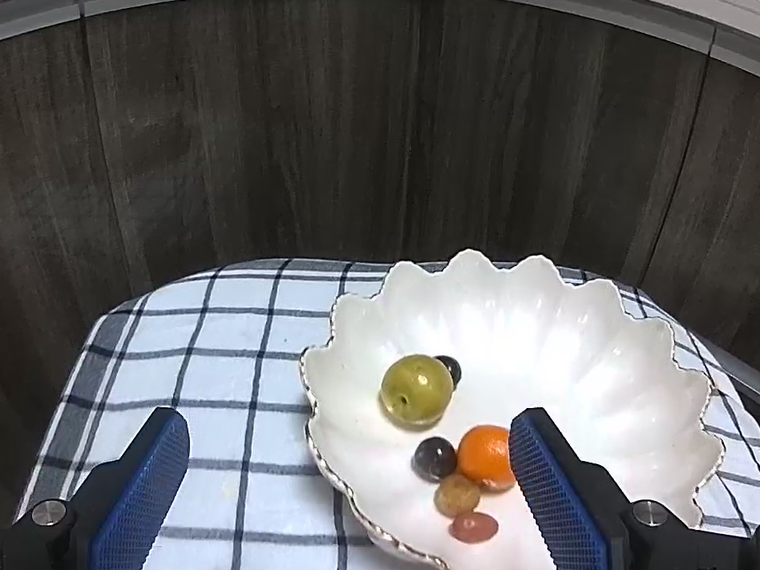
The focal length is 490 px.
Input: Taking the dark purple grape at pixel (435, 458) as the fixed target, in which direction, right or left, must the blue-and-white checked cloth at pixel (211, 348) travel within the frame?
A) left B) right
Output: B
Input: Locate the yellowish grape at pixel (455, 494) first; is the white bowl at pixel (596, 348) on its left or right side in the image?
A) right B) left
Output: A
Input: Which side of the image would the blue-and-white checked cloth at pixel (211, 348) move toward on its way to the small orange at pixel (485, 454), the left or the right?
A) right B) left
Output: A
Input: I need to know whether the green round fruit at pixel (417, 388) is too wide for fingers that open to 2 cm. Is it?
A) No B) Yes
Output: B
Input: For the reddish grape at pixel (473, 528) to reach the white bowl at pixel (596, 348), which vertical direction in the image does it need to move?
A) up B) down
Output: A
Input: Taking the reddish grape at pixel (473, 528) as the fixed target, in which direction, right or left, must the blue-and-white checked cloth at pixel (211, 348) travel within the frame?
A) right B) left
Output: A
